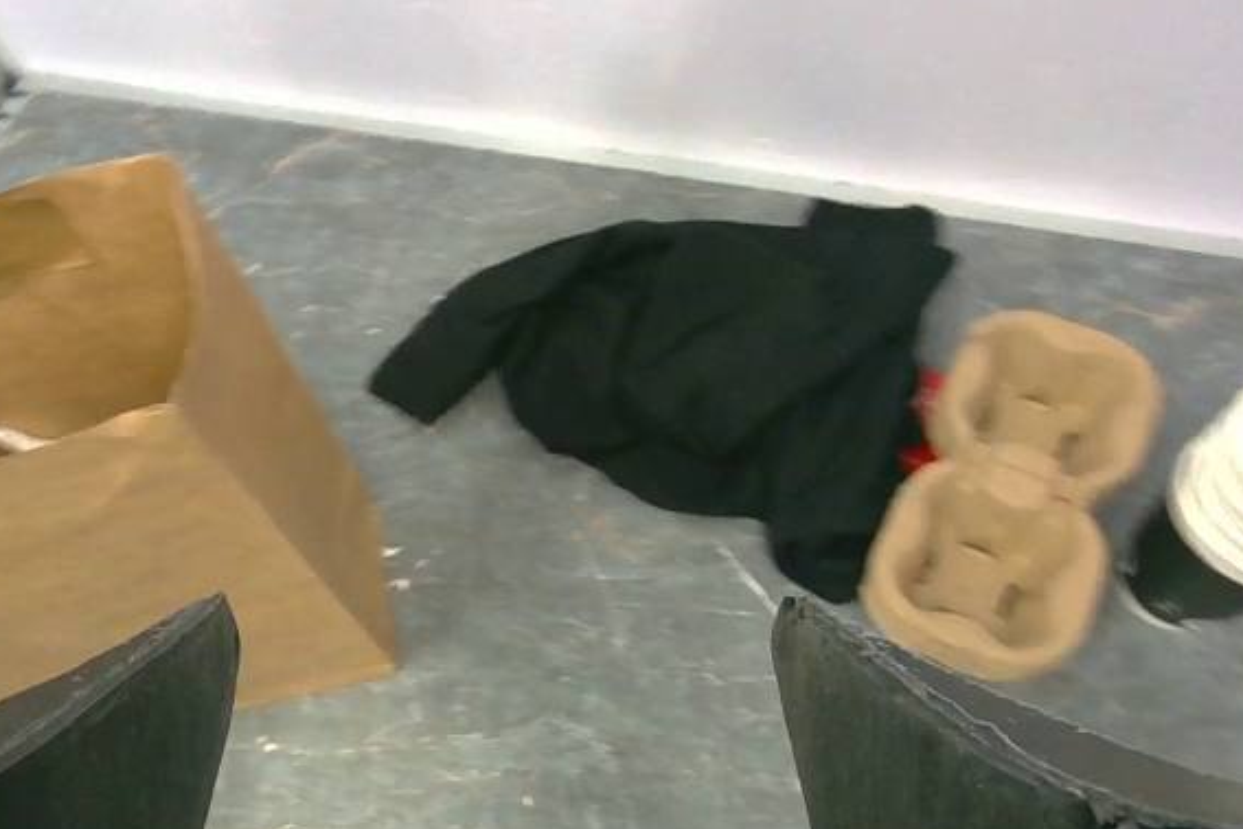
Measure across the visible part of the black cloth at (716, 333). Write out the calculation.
Real size ~ 27.3 cm
Opposite edges: (530, 252), (918, 422)
Size in the image = sqrt((918 - 530)**2 + (422 - 252)**2) = 424 px
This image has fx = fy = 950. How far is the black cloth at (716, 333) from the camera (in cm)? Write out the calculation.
Depth = focal length * real size / size in the image = 950 * 27.3 / 424 = 61.2 cm
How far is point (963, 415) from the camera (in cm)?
53.1
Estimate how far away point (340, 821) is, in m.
0.556
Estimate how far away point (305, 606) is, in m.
0.478
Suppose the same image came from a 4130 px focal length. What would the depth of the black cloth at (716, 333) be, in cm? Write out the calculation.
Depth = focal length * real size / size in the image = 4130 * 27.3 / 424 = 265.9 cm
